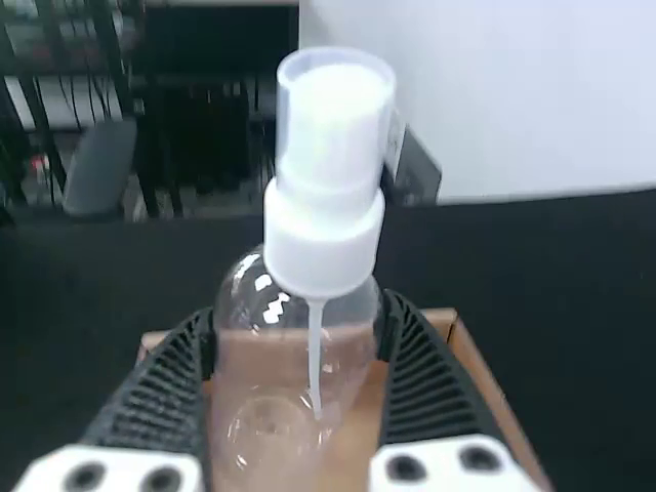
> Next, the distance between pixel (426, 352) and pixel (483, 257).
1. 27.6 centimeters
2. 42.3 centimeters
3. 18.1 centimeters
1
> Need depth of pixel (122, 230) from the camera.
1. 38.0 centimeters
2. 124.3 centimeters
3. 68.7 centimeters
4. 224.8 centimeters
1
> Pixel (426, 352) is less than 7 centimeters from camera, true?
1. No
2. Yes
1
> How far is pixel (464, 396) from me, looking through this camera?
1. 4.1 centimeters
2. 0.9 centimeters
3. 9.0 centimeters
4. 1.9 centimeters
3
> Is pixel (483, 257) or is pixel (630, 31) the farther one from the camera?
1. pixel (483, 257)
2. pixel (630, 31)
2
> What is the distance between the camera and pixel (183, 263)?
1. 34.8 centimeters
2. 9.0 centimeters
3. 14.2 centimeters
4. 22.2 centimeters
1
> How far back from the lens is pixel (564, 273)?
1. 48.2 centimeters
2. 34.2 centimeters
2
